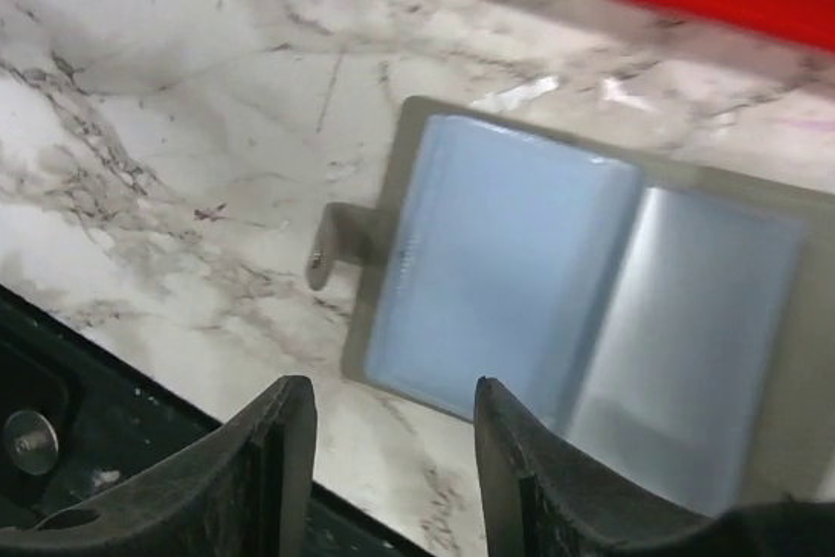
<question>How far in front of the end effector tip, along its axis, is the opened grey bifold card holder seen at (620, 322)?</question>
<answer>56 mm</answer>
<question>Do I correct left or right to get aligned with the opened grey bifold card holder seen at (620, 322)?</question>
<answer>right</answer>
